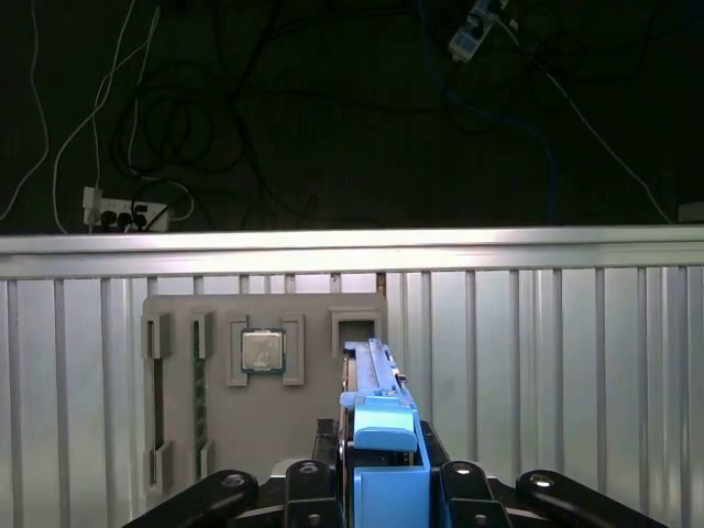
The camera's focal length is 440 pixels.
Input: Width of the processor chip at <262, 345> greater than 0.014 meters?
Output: Yes.
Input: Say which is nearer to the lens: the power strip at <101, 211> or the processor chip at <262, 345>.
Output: The processor chip.
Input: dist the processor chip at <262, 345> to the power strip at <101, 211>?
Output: 1038 millimeters.
